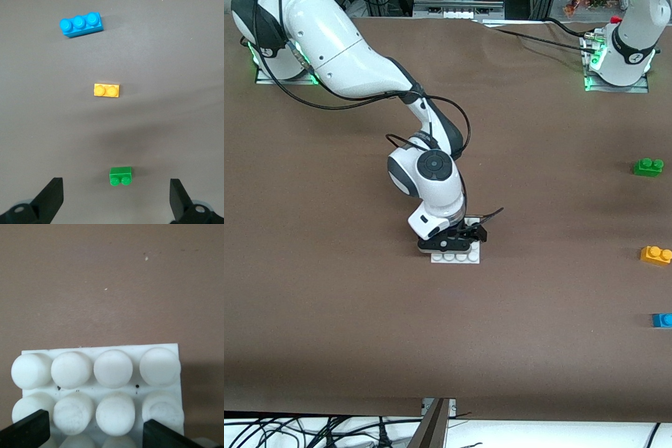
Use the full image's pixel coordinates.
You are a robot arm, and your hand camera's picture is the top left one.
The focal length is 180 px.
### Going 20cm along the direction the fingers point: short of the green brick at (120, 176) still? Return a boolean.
True

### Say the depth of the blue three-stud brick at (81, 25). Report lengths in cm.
About 41.1cm.

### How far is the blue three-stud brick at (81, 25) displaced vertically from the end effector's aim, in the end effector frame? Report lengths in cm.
Up: 24.1cm.

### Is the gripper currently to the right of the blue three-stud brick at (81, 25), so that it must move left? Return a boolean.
True

